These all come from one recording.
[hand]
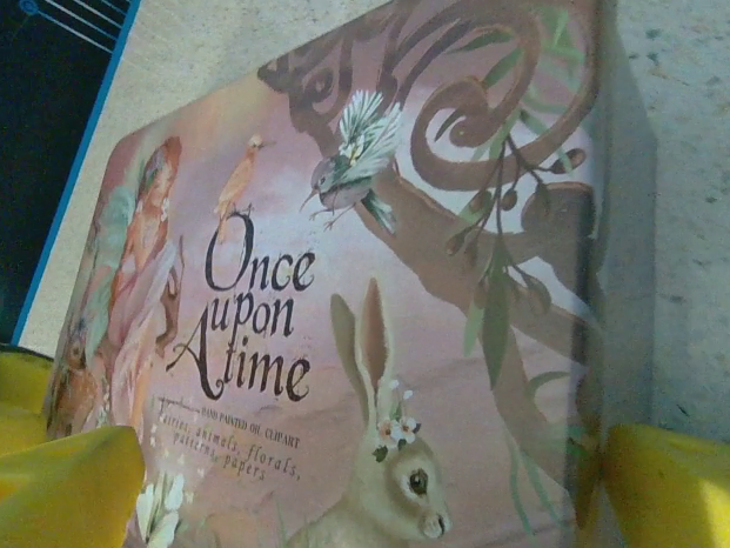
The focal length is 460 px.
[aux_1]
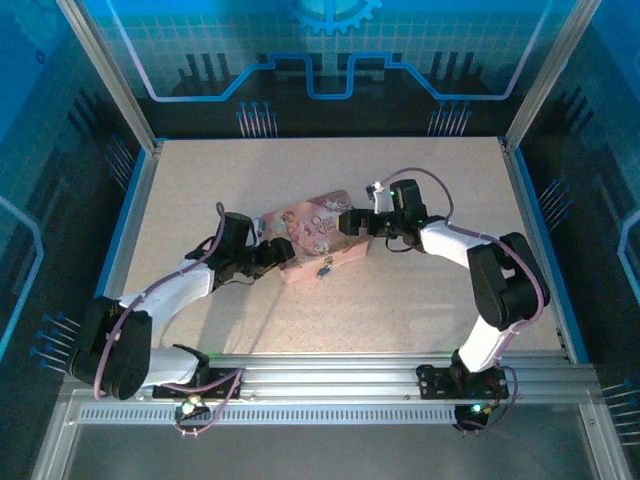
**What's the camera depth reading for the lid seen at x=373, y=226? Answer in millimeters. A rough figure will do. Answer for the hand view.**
109mm.

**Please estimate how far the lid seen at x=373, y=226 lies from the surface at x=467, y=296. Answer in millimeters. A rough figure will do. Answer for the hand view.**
31mm.

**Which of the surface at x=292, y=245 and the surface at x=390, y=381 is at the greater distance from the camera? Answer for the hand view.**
The surface at x=292, y=245.

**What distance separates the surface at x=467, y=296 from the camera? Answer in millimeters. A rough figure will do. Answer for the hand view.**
89mm.

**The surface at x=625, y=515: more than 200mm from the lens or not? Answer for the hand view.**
No.

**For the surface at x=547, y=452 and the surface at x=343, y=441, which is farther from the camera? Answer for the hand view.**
The surface at x=343, y=441.

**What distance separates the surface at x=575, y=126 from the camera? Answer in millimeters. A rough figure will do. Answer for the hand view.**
83mm.

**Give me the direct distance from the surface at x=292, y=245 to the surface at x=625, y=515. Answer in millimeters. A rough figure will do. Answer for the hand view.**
97mm.

